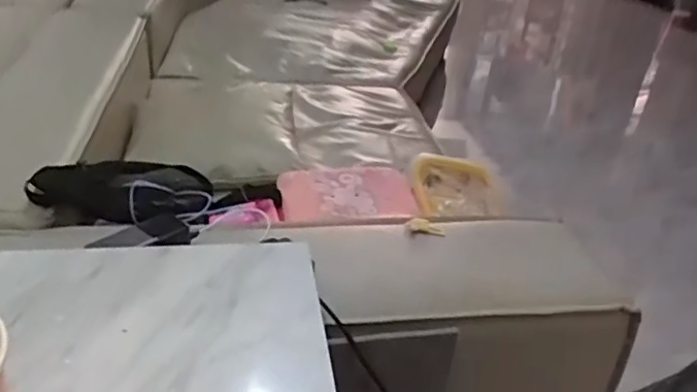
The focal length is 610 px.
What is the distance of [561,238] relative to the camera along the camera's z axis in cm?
104.6

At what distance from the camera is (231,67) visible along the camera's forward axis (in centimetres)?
206.3

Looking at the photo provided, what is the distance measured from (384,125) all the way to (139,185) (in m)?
0.90

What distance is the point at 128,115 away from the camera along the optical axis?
146.6 centimetres

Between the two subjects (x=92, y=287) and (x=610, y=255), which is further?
(x=610, y=255)

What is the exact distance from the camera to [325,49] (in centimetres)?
239.3

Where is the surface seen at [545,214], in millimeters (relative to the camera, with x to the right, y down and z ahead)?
(328, 30, 1013)

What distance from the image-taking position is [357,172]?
3.849 ft

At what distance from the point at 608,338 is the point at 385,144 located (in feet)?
2.83

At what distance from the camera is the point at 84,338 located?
1.938ft

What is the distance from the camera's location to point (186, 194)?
3.093ft

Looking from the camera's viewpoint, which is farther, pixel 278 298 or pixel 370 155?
pixel 370 155

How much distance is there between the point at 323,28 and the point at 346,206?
168.2 cm

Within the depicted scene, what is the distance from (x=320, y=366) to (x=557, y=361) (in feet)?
1.39

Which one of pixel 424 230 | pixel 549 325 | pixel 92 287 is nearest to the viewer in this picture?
pixel 92 287

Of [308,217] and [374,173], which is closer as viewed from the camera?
[308,217]

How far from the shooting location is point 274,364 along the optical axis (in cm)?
58.5

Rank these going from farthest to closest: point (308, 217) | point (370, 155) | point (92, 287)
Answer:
point (370, 155) > point (308, 217) > point (92, 287)

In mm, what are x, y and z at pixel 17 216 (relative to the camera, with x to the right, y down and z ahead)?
(-477, 29, 878)

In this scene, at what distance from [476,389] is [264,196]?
1.469 feet

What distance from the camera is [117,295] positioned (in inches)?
25.53

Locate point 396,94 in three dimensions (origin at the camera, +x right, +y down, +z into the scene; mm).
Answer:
(159, -336, 2021)

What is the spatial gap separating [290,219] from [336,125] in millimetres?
656
